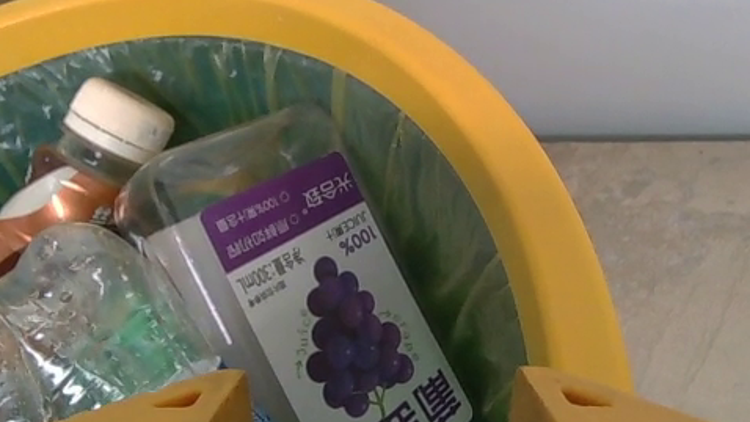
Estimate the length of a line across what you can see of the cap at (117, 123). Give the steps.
Actual size ≈ 2.0 cm
Opposite edges: (105, 149), (133, 95)
Size in the image = √((133 − 105)² + (149 − 95)²) = 61 px
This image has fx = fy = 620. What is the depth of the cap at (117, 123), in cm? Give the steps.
Depth = focal length × actual size ÷ size in the image = 620 × 2.0 ÷ 61 = 20.3 cm
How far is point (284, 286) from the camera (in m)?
0.16
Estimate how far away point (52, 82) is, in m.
0.22
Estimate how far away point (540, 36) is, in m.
0.44
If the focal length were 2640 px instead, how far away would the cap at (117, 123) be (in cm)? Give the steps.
Depth = focal length × actual size ÷ size in the image = 2640 × 2.0 ÷ 61 = 86.6 cm
